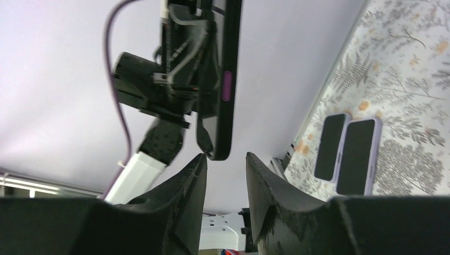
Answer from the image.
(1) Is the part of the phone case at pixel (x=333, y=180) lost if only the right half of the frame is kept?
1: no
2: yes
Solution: 1
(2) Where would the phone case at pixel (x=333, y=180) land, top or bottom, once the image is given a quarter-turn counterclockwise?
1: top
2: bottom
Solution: 1
